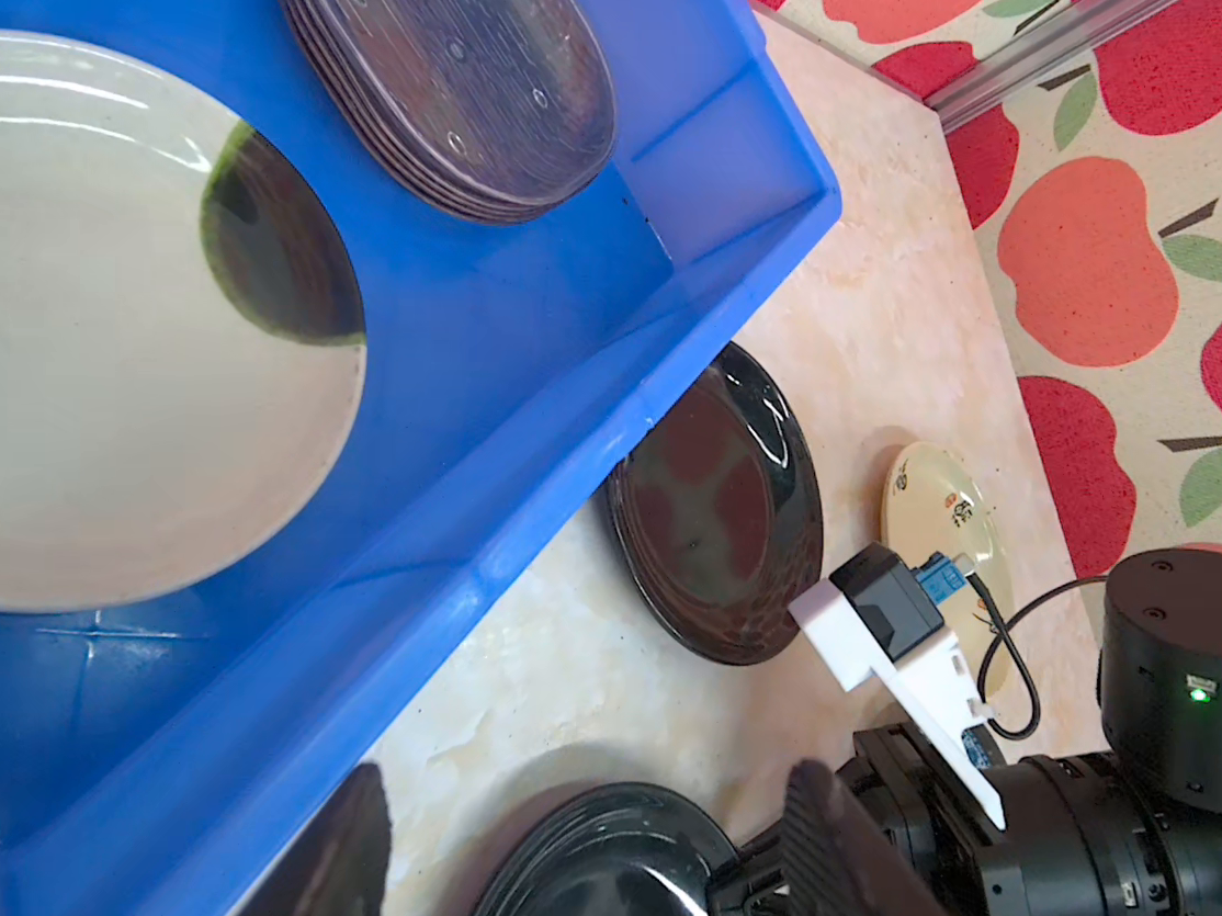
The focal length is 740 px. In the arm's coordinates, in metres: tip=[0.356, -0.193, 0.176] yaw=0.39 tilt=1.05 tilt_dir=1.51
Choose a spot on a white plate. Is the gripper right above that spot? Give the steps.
White plate: pixel (10, 313)
Spot straight below the gripper: (243, 766)
Offset right in the image ≈ -0.081 m
Offset up in the image ≈ 0.105 m
Image right, in the arm's axes = (cos(yaw), sin(yaw)) = (cos(0.39), sin(0.39)) = (0.925, 0.380)
Image up, in the arm's axes = (-sin(yaw), cos(yaw)) = (-0.380, 0.925)
Move = offset right × image right + offset up × image up = -0.081 × (0.925, 0.380) + 0.105 × (-0.380, 0.925) = (-0.115, 0.066) m
New position = tip + move = (0.356, -0.193) + (-0.115, 0.066) = (0.241, -0.127) m
Distance to move = √((-0.115)² + 0.066²) = 0.133 m
Lined up (within 0.02 m)? 0.133 ≥ 0.02, so no
